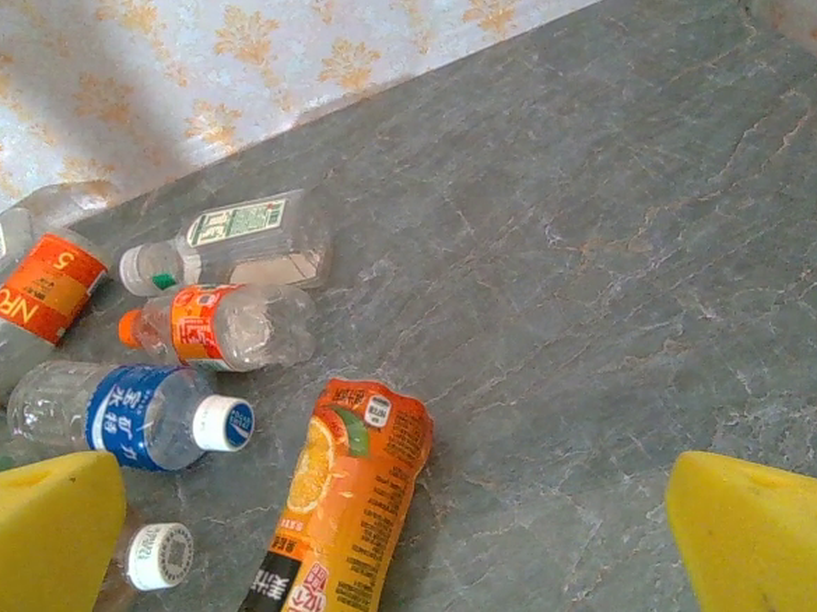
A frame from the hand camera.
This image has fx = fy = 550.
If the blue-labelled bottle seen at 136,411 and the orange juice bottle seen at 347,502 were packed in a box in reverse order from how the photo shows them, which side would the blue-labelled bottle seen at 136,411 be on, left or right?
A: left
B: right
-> B
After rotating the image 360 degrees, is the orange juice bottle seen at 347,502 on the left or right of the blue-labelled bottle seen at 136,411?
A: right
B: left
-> A
